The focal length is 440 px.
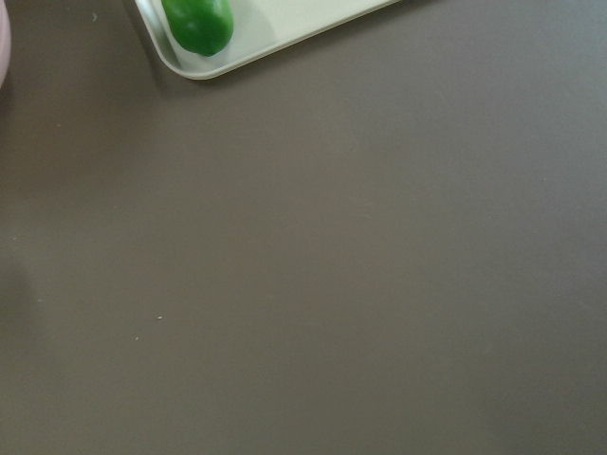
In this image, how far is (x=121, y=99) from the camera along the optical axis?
0.352m

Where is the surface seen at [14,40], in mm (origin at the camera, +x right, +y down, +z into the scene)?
(-237, -156, 359)

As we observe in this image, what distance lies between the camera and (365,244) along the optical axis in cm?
33.6

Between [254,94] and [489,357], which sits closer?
[489,357]

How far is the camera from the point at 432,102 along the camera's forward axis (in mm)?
354

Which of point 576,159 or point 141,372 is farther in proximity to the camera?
point 576,159

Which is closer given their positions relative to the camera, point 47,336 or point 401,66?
point 47,336

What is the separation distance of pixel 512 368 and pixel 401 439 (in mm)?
96

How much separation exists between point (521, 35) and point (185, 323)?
1.165 feet

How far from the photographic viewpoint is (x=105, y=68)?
14.02 inches

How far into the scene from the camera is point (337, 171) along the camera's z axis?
34.5 centimetres

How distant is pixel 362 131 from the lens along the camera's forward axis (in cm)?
35.0

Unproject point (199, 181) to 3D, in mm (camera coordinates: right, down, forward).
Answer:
(-81, -38, 343)

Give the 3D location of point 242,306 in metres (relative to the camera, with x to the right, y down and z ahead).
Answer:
(-0.046, 0.057, 0.328)

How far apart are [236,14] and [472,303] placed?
296 mm

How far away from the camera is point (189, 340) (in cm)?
32.4

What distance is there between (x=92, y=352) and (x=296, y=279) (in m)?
0.158

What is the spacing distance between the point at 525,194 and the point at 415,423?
19.2 centimetres

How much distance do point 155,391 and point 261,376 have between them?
0.077 metres

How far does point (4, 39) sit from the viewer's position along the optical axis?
305mm

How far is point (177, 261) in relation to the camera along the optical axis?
0.333 metres
